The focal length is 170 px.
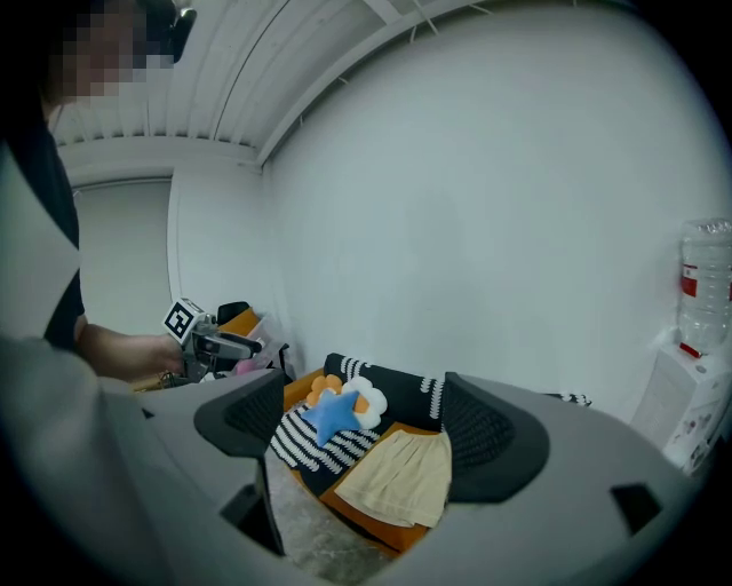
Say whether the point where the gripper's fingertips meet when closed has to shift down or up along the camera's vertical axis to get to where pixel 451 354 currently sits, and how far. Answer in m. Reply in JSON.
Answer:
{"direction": "down", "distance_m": 0.249}

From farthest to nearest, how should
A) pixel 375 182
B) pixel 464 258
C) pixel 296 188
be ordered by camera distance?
pixel 296 188
pixel 375 182
pixel 464 258

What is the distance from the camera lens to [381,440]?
0.662 m

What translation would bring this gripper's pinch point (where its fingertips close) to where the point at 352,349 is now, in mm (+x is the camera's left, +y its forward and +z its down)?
(78, 1070, 367)

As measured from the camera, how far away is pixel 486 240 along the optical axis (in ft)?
1.925

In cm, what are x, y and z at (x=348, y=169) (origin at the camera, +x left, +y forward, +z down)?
(10.9, 99.9, -78.2)

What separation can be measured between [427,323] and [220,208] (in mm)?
2175

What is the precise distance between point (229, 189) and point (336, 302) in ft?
5.864

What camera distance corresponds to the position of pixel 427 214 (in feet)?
2.400

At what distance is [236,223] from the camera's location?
5.051ft

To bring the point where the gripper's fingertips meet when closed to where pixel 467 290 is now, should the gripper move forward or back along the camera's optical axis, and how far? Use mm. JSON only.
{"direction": "forward", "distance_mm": 557}

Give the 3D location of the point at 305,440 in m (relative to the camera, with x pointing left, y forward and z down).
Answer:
(0.327, 0.756, 0.834)

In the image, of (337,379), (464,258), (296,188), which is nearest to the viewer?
(464,258)

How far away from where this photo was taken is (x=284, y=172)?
1.554 metres

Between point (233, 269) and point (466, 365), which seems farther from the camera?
point (233, 269)

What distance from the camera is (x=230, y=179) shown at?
146.4cm

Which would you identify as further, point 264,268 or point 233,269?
point 264,268

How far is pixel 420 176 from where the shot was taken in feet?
2.364

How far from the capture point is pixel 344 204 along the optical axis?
1.056 meters

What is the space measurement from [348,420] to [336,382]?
363 mm

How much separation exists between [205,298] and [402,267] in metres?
1.779

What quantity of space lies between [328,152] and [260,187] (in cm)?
119.2

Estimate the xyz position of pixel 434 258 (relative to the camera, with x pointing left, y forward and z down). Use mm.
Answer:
(-310, 741, -142)

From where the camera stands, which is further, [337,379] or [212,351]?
[337,379]

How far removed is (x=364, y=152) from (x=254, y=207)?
1.488 m

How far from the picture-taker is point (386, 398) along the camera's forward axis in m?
0.901

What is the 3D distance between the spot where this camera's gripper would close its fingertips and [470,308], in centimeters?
71.6
